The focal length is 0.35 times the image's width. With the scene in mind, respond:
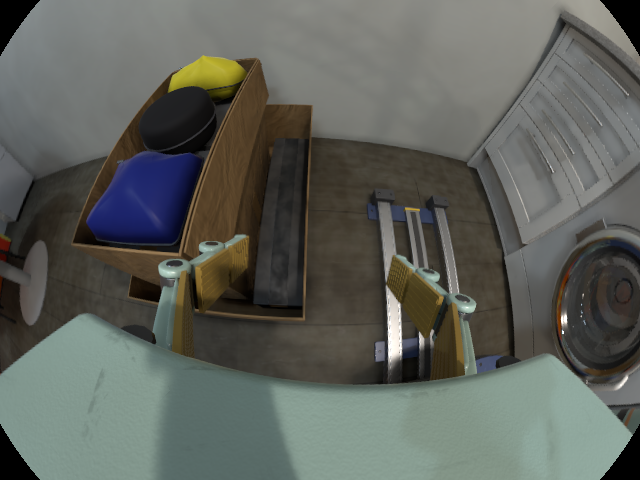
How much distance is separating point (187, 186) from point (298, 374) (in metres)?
0.531

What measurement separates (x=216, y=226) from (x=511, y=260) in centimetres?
99.7

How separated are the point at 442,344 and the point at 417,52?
0.777m

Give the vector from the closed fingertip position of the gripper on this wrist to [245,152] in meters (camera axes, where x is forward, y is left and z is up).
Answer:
(0.203, 0.147, 0.197)

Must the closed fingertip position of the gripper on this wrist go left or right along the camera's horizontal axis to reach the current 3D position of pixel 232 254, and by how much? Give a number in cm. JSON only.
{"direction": "left", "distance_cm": 6.9}

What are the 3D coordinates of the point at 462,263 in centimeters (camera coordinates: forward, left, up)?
(69.7, -52.2, -8.6)

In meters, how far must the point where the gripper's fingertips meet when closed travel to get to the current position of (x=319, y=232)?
0.500

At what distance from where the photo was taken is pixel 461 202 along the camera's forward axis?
31.65 inches

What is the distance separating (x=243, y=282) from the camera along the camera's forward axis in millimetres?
510

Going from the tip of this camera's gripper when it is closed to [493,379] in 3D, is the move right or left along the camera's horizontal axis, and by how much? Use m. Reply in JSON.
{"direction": "right", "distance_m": 0.033}

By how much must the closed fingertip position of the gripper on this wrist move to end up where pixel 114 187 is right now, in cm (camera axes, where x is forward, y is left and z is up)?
(3.4, 31.7, 10.5)

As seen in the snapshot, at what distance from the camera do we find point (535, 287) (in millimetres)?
520

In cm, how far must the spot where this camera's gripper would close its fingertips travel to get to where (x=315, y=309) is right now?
44.3

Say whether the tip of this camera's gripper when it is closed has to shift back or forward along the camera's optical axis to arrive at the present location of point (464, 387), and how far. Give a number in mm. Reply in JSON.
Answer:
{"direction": "back", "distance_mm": 172}

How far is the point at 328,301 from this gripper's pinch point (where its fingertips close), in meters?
0.446

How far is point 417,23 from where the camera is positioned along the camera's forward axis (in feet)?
1.231

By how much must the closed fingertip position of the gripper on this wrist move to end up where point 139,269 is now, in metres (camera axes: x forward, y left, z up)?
(0.116, 0.334, -0.031)

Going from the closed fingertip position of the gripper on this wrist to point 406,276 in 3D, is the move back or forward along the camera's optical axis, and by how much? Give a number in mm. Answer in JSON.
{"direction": "back", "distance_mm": 26}

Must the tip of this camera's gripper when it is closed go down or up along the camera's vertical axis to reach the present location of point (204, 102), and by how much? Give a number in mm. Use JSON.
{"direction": "up", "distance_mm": 285}

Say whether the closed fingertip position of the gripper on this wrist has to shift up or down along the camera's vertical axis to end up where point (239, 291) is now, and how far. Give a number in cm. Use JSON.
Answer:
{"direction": "down", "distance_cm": 9.4}
